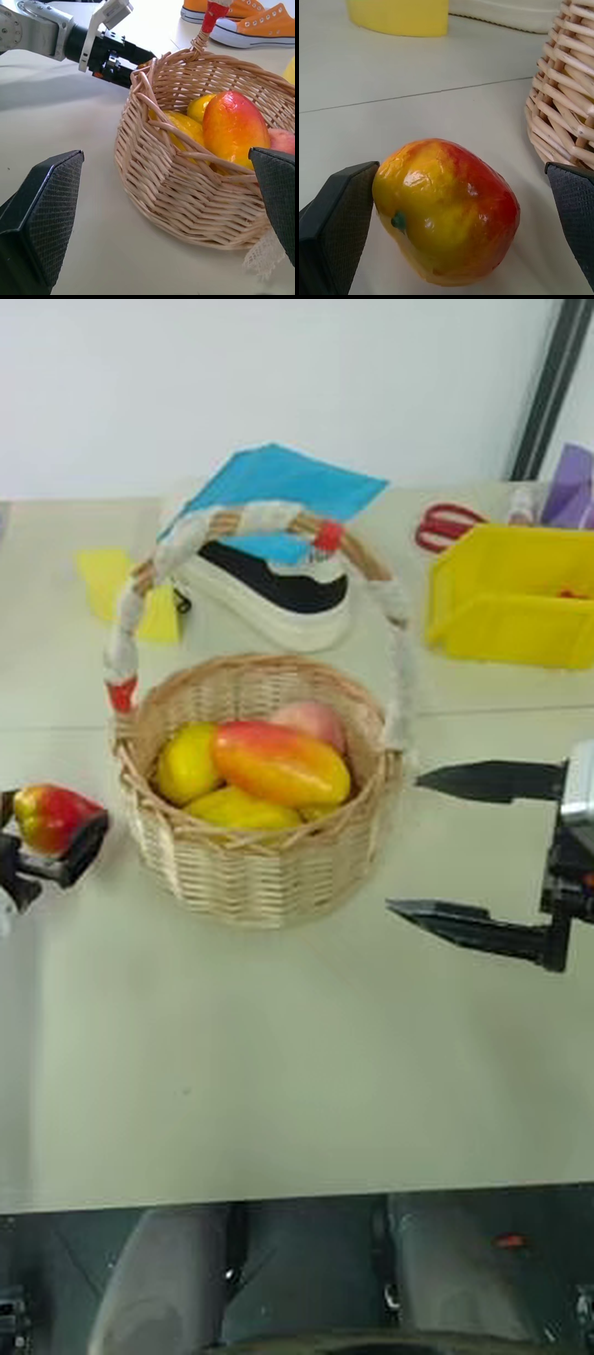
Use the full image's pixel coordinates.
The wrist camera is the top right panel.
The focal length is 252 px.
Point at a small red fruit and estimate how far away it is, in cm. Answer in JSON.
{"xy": [444, 212], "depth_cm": 7.5}
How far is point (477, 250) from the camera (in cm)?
7.6
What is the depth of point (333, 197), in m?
0.070
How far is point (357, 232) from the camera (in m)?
0.082
